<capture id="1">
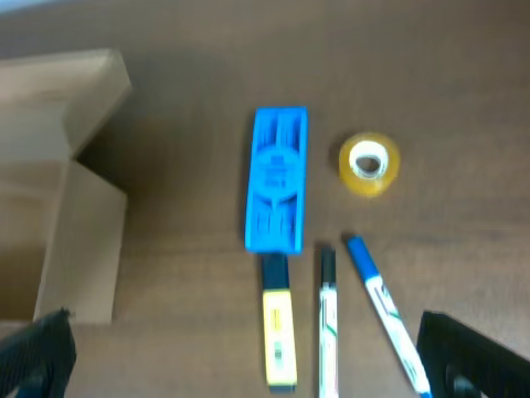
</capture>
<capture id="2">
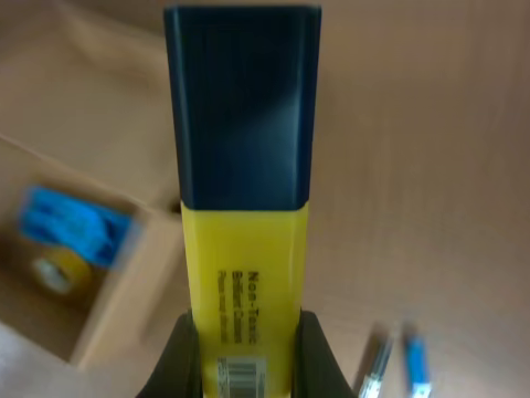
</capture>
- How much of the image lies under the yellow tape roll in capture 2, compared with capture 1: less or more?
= less
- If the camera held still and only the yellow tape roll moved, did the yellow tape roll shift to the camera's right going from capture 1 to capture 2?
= no
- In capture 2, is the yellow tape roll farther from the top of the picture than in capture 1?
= yes
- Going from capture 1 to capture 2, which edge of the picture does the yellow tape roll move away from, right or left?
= right
